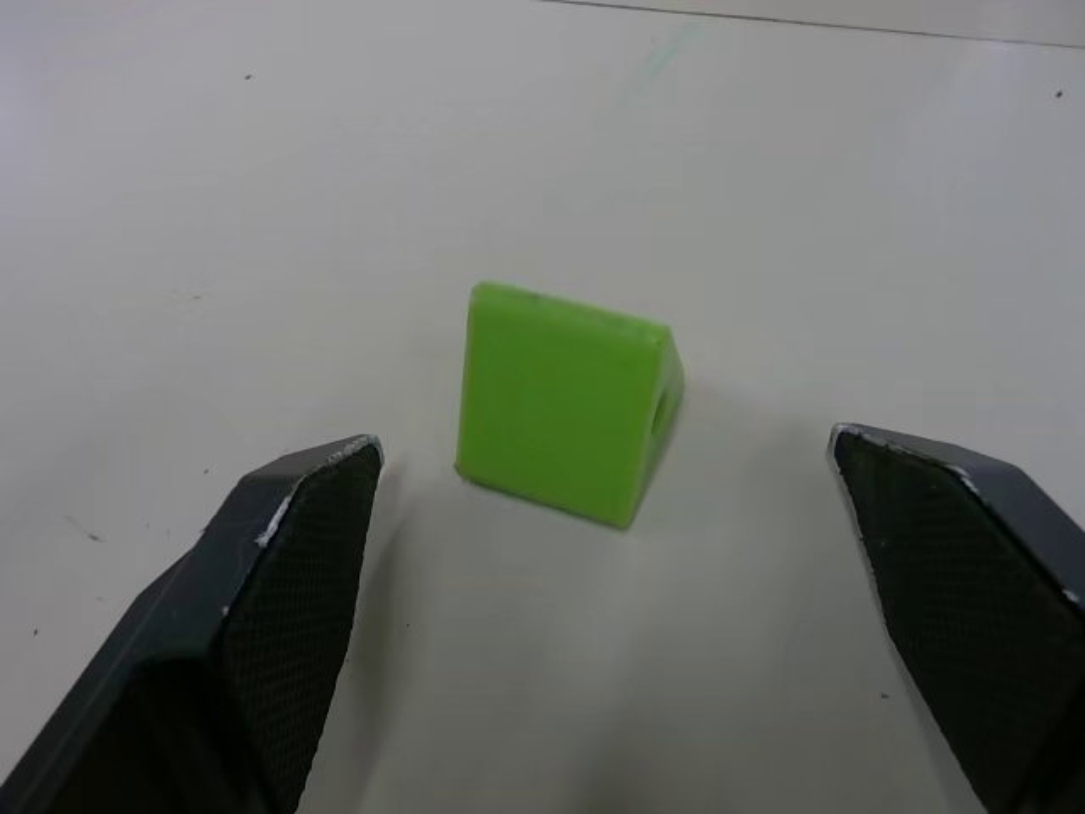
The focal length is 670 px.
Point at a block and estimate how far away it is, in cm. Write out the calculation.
Location: (573, 385)
Endpoints: (539, 500), (586, 305)
Span in pixels = √((586 − 539)² + (500 − 305)²) = 201 px
Actual span ≈ 3.0 cm
Distance from the camera = focal length × actual span / span in pixels = 670 × 3.0 / 201 = 10.0 cm
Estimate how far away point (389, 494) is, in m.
0.110
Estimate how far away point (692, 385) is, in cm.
11.9
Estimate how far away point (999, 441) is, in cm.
10.5
